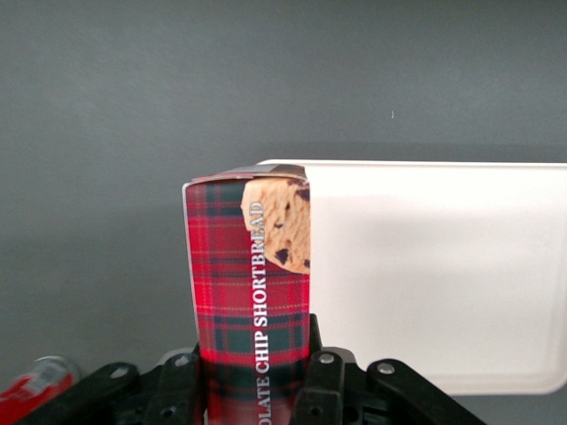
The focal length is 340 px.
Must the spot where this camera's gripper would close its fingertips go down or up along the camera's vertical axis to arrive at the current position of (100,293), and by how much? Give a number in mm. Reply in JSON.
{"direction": "down", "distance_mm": 34}

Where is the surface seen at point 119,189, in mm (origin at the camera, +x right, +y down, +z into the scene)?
(-178, -30, 365)

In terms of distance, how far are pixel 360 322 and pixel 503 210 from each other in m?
0.206

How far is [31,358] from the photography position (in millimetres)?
395

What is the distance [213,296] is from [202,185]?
0.037 m

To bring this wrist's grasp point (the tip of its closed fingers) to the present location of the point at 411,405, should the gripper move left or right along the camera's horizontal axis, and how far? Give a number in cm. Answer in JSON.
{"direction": "right", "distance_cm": 4.5}

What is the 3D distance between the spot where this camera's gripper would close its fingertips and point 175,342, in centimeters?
27.8

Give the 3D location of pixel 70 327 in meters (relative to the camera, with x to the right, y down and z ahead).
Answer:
(-0.247, 0.126, 0.390)

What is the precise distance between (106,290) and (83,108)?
19.8cm

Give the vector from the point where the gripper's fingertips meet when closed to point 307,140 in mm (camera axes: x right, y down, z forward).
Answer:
(35, -134, 201)

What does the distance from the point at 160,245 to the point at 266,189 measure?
30.2cm

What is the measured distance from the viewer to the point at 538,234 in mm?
390

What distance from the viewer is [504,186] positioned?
38.0 centimetres

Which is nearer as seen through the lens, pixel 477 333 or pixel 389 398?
pixel 389 398

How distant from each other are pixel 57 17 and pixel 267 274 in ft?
1.235

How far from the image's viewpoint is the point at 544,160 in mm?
378

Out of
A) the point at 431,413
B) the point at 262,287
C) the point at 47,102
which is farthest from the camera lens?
the point at 47,102

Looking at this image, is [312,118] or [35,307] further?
[35,307]

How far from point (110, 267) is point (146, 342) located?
0.317ft

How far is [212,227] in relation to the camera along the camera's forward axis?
0.364ft

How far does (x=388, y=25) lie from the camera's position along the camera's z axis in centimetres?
34.7

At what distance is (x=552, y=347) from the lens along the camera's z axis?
1.361ft

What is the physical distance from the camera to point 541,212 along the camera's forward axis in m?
0.386

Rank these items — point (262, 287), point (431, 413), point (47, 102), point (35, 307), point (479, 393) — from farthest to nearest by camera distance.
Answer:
point (479, 393)
point (35, 307)
point (47, 102)
point (262, 287)
point (431, 413)

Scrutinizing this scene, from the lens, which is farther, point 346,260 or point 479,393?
point 479,393

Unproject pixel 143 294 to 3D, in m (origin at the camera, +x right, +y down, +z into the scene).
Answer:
(-0.161, 0.087, 0.387)

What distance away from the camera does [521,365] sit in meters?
0.417
